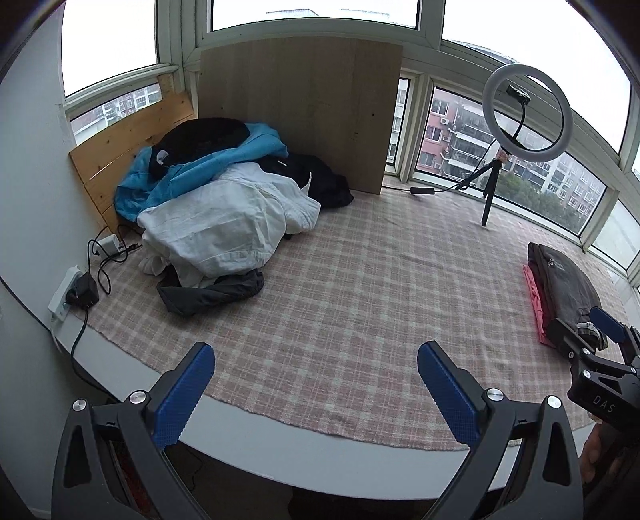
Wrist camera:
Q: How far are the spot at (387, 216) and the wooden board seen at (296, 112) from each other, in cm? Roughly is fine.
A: ~34 centimetres.
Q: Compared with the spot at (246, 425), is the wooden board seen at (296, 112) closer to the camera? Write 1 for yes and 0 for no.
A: 0
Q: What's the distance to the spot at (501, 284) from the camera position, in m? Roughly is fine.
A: ~0.42 metres.
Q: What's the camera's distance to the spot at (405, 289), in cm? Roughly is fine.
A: ~41 centimetres.
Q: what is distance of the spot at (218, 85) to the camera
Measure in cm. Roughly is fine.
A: ~49 centimetres.
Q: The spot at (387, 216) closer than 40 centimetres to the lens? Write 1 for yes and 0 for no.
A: 0
